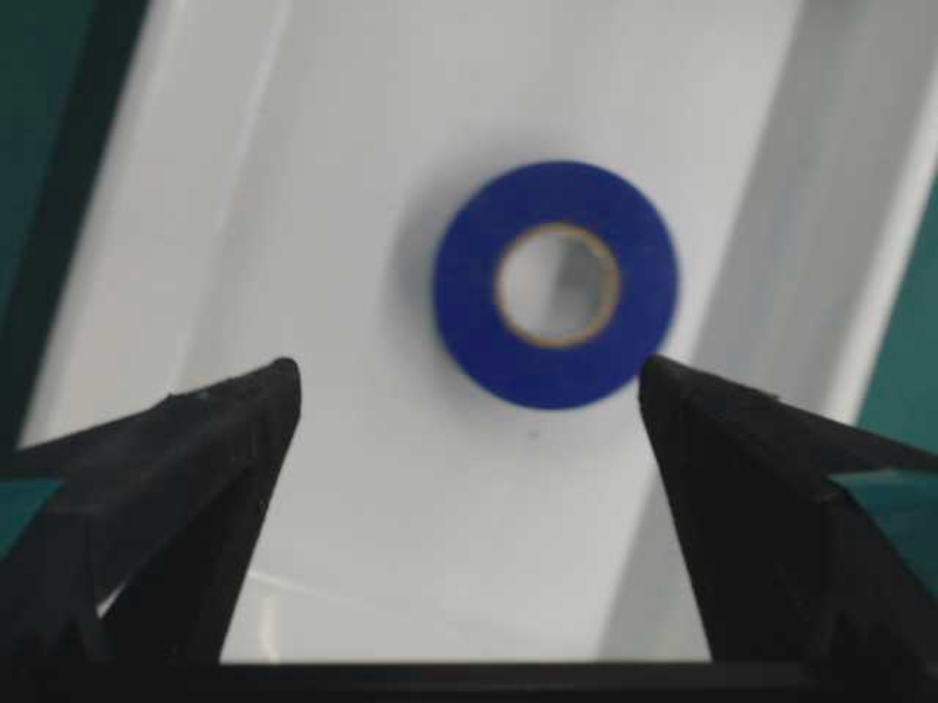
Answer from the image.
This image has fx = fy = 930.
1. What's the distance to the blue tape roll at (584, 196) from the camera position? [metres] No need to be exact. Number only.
0.28
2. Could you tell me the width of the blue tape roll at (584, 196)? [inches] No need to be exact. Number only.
3
